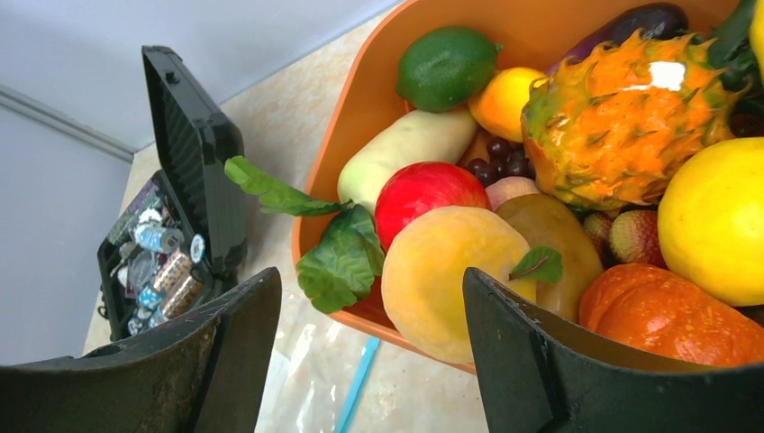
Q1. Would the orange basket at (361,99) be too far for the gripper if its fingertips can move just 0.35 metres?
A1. No

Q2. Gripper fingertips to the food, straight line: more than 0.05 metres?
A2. Yes

